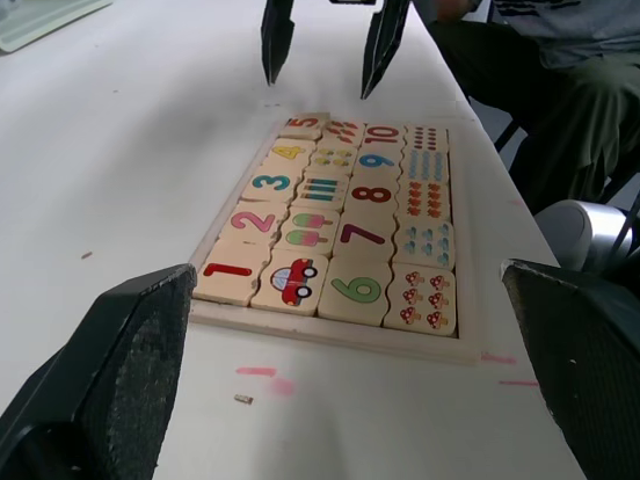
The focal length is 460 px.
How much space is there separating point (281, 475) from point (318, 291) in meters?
0.075

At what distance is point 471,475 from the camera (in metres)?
0.140

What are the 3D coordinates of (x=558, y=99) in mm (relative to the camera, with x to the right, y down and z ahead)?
(447, -264, 857)

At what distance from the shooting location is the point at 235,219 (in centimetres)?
23.7

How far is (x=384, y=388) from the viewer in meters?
0.164

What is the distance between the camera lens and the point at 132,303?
0.071 m

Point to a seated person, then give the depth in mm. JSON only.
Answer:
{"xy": [539, 22], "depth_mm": 973}

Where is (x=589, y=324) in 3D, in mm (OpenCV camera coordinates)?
(43, 13, 74)

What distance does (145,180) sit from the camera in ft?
0.900

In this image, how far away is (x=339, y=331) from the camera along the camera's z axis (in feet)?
0.596

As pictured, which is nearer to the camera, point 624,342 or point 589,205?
point 624,342

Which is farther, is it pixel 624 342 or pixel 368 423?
pixel 368 423

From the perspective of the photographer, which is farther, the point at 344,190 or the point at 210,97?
the point at 210,97

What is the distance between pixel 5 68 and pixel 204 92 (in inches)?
8.90

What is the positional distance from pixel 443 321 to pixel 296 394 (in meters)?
0.066

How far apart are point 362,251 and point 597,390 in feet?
0.482

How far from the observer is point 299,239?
0.730 feet

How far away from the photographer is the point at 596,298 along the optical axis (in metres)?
0.074
